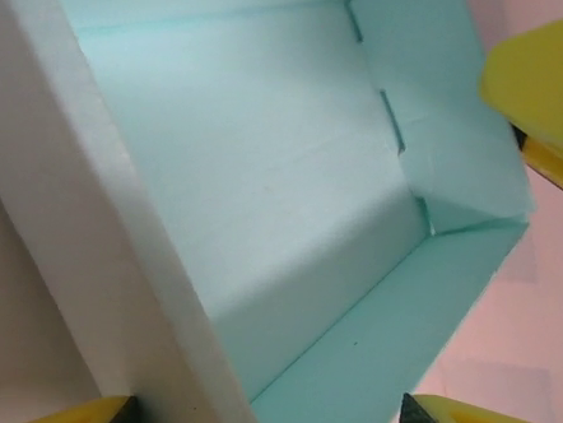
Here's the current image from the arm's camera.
Operator: Range to the spot at 69,334?
[1] 20.0 cm
[2] 35.8 cm
[3] 11.2 cm
[4] 6.3 cm
Robot: 3
Operator: Range to the spot at 299,35?
[1] 5.7 cm
[2] 17.0 cm
[3] 9.8 cm
Robot: 2
Operator: Range to the spot at 404,56?
[1] 8.7 cm
[2] 91.4 cm
[3] 41.8 cm
[4] 19.1 cm
Robot: 4
Operator: Range to the spot at 15,79?
[1] 4.2 cm
[2] 6.9 cm
Robot: 2
